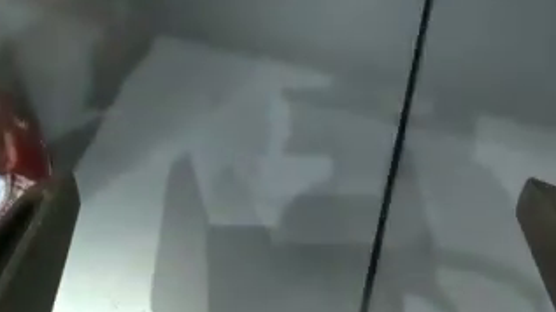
Q1. Estimate how far from the lens point [248, 56] is.
A1. 23.1 centimeters.

Q2. For the log: distance between point [500, 204] and point [232, 165]?
A2. 10.1 centimeters.

Q3. I need the actual distance from point [286, 298] to point [128, 118], not the on-screen one.
A3. 9.2 centimeters.

Q4. Camera-to-point [286, 298] range?
A4. 20.2 centimeters.

